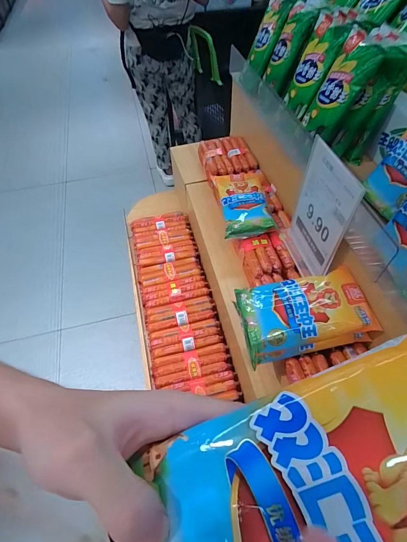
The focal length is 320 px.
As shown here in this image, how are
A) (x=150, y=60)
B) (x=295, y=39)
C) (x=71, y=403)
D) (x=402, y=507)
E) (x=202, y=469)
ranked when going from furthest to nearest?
1. (x=150, y=60)
2. (x=295, y=39)
3. (x=71, y=403)
4. (x=202, y=469)
5. (x=402, y=507)

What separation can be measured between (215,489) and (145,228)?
0.893m

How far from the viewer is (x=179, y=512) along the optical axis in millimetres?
136

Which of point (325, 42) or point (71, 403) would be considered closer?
point (71, 403)

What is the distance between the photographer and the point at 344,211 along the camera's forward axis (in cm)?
49.1

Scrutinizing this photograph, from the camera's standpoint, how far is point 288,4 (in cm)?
70.5

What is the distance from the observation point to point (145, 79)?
6.479ft

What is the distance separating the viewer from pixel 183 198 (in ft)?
3.964

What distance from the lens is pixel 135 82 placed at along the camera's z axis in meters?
2.023

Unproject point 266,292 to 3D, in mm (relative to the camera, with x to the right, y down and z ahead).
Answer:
(104, 35, 524)

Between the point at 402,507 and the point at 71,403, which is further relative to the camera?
the point at 71,403

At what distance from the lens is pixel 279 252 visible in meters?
0.669

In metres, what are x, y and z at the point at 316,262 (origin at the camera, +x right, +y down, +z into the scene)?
(0.213, -0.017, 0.602)

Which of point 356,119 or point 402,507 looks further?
point 356,119

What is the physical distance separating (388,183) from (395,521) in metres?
0.523

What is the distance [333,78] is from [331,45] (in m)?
0.087

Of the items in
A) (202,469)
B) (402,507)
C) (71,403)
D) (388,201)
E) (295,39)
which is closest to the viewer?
(402,507)

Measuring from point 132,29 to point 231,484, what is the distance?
2.178 meters

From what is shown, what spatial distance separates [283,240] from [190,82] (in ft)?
6.166

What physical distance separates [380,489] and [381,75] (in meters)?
0.600

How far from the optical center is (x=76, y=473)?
12.7 cm

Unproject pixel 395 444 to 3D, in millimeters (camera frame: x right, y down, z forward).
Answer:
(73, 66, 121)

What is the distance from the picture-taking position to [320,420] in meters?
0.132
